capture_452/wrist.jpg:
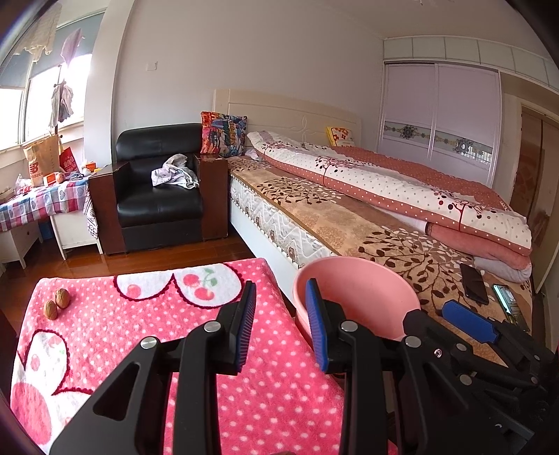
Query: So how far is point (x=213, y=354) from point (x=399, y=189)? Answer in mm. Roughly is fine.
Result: 728 millimeters.
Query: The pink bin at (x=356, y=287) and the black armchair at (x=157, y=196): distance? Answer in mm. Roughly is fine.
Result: 1214 millimeters.
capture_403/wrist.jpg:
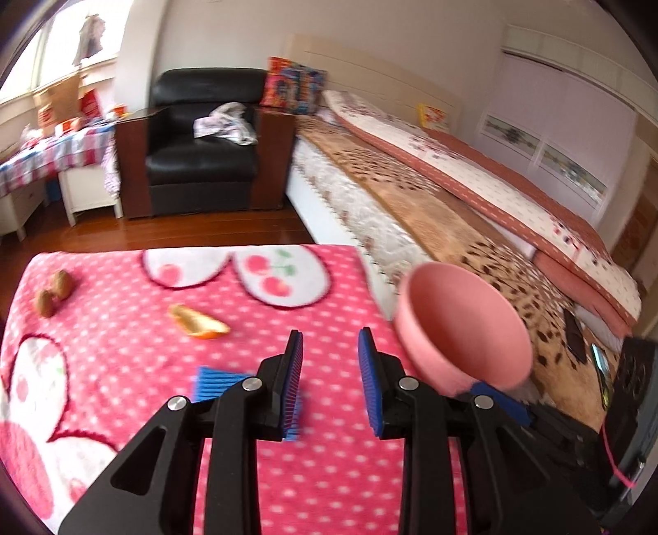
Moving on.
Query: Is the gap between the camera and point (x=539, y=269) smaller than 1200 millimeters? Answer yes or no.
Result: Yes.
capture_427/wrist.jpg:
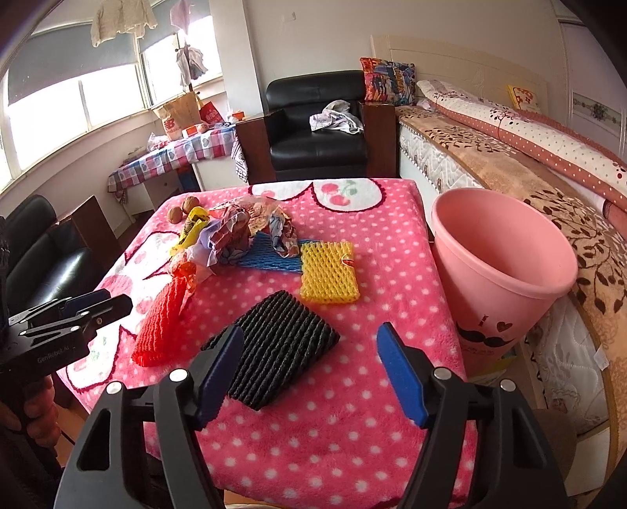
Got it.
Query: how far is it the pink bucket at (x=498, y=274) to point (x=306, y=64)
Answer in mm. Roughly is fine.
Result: 2036 millimeters.
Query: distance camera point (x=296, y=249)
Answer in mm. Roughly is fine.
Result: 270 millimeters.
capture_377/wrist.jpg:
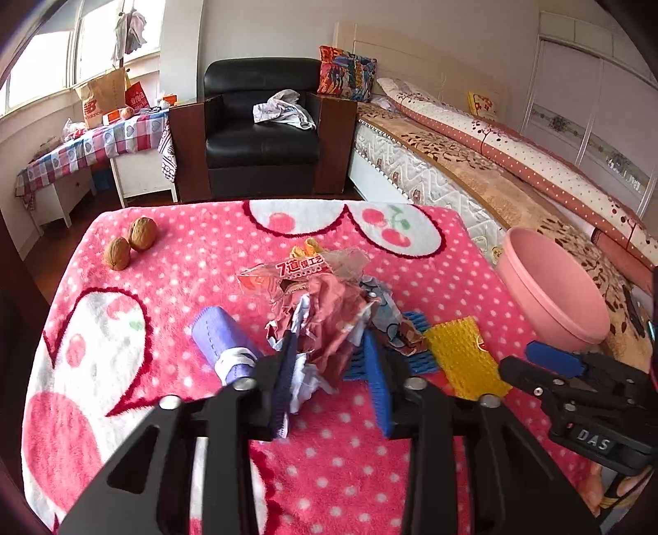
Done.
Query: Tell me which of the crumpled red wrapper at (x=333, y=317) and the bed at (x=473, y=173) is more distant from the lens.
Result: The bed.
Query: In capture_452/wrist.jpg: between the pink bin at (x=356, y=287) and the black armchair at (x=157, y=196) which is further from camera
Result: The black armchair.
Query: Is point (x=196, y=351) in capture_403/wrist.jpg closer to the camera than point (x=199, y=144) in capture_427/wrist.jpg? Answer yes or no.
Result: Yes.
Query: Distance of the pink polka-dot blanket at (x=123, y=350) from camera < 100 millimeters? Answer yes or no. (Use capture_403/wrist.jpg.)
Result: No.
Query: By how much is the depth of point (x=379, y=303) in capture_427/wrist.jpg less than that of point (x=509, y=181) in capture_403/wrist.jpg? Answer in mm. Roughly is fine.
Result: 983 millimeters.
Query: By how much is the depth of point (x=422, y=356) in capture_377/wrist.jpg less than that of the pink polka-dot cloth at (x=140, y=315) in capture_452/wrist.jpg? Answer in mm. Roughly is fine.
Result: 95 millimeters.
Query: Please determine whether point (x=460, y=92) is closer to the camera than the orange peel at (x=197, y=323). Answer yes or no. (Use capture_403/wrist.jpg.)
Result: No.
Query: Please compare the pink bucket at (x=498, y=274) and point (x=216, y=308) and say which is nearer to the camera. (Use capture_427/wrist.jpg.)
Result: The pink bucket at (x=498, y=274).
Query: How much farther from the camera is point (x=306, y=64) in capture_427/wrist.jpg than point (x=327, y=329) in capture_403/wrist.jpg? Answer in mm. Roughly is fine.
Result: 1140 millimeters.
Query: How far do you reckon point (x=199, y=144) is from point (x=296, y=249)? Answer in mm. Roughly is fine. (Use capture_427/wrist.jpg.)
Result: 1461 millimeters.
